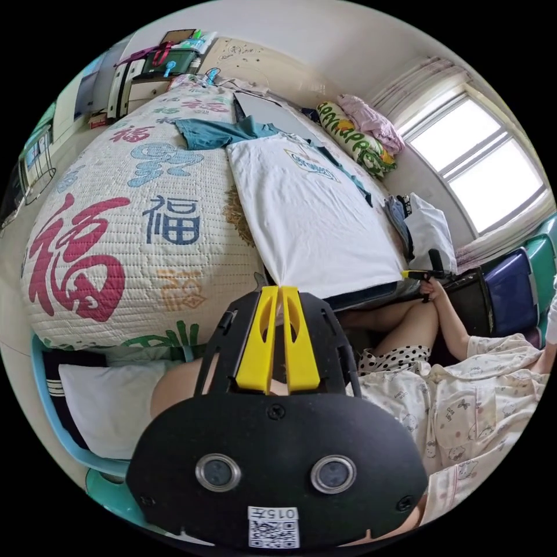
I want the one farther from the camera, the spot at (272, 147) or the spot at (148, 295). Answer in a sentence. Answer: Ranking the spot at (272, 147) and the spot at (148, 295) by depth, the farther comes out as the spot at (272, 147).
If I'm looking through this camera, how far away is the spot at (409, 255)? A rough figure will do. Tell me briefly. Answer: The camera depth at the spot at (409, 255) is 100 centimetres.
Give me the depth of the spot at (242, 255). A rough figure will do. Tell me briefly. Answer: The camera depth at the spot at (242, 255) is 35 centimetres.
The spot at (353, 173) and the spot at (335, 300): which one is nearer to the camera? Answer in a sentence. Answer: Of the spot at (353, 173) and the spot at (335, 300), the one in front from the camera's view is the spot at (335, 300).
